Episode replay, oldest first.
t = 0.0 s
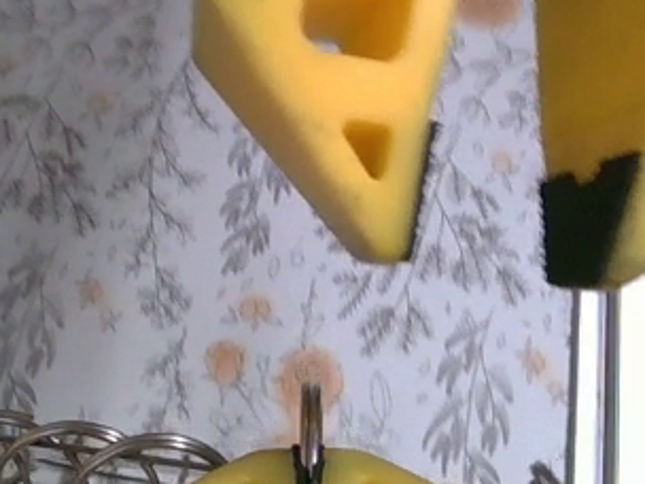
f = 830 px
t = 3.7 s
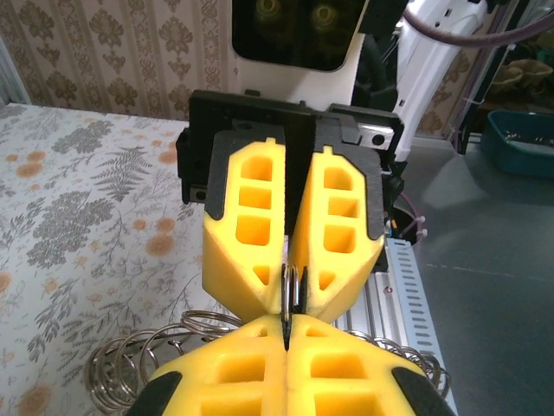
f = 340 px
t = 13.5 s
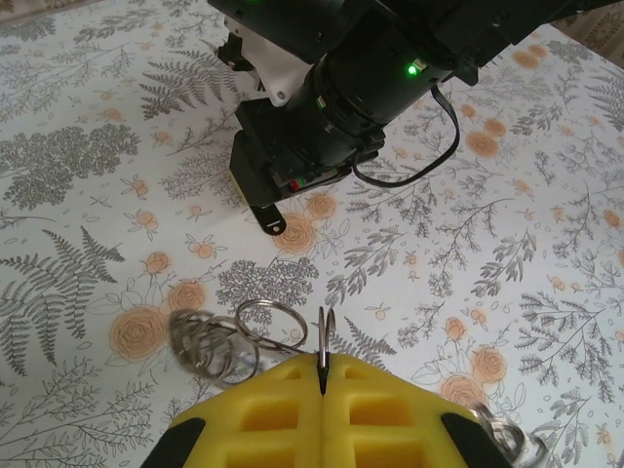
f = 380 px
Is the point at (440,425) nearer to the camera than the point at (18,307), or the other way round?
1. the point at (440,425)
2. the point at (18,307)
1
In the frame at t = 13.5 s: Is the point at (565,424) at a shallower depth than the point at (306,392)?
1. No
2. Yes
1
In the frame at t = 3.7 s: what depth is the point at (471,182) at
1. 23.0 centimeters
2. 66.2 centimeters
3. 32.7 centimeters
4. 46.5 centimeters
2
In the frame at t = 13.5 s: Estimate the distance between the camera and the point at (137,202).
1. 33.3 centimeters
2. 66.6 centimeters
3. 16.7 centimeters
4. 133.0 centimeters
1
